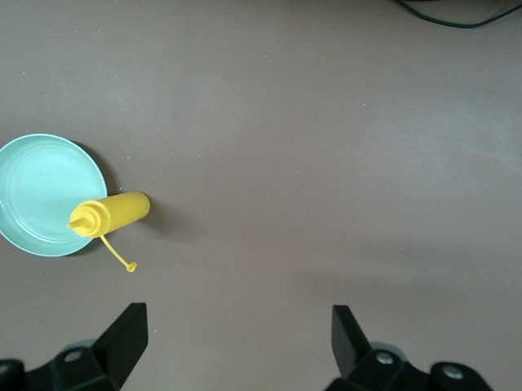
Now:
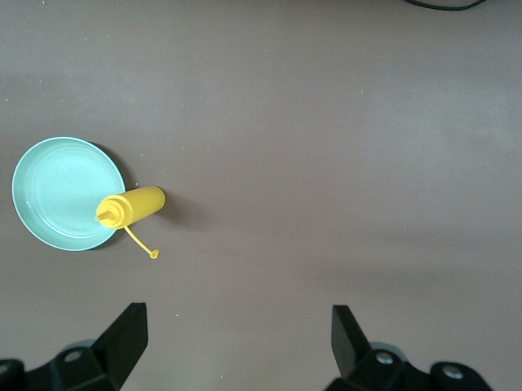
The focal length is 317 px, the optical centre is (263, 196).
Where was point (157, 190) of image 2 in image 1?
[141, 196]
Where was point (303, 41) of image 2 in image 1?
[305, 49]
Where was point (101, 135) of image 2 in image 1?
[85, 135]
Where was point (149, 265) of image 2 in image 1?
[126, 278]
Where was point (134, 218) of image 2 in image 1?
[112, 227]
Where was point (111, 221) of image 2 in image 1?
[85, 230]
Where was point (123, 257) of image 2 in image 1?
[101, 265]
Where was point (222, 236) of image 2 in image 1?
[208, 249]
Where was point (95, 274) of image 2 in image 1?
[70, 283]
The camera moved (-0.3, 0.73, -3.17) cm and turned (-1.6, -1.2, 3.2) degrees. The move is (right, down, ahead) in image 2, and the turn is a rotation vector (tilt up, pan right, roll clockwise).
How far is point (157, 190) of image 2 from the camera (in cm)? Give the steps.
Same point in image 1: (141, 196)
Lens distortion: small
Without the rotation = (141, 196) rotated by (1.6, 1.2, -3.2) degrees = (148, 194)
Parallax in x = 148 - 157 = -9 px, too small to triangulate
Estimated depth ≈ 53.2 cm
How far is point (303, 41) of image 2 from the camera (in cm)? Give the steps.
Same point in image 1: (305, 49)
Lens distortion: small
Without the rotation = (305, 49) rotated by (1.6, 1.2, -3.2) degrees = (304, 35)
Parallax in y = 35 - 41 = -6 px, too small to triangulate
Estimated depth ≈ 51.0 cm
